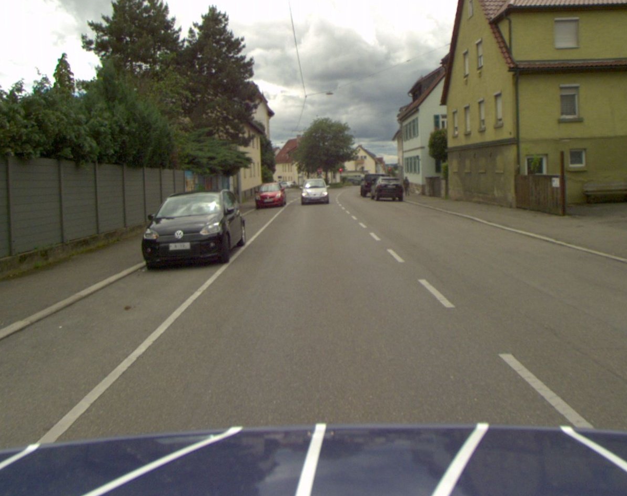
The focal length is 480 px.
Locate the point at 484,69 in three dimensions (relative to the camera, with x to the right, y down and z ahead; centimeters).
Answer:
(829, -862, 2205)

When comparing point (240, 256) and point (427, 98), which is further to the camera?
point (427, 98)

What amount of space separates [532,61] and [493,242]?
36.5 feet

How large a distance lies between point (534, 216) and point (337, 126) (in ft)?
182

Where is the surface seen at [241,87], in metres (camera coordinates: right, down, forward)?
(-4.27, -9.59, 27.64)

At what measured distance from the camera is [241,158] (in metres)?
25.6

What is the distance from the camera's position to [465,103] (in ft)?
82.7

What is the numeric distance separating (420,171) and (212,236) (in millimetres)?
30490

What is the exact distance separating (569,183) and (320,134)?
51457 mm

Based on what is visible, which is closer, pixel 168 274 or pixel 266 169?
pixel 168 274

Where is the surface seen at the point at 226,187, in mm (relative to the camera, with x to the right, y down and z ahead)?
(-5571, -4003, 30616)

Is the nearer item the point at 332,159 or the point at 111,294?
the point at 111,294

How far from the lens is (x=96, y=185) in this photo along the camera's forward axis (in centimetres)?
1216

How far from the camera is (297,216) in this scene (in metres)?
21.5

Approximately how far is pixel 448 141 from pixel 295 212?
1158cm

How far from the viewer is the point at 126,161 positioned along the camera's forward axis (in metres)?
13.6

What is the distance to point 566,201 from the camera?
1602cm

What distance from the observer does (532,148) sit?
1929 cm

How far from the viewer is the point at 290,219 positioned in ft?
65.5

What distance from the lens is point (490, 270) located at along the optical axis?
852 centimetres

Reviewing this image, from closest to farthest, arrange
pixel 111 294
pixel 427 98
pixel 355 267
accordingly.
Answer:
pixel 111 294 < pixel 355 267 < pixel 427 98

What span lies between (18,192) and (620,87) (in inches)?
852

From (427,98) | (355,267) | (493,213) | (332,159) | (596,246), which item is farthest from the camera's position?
(332,159)
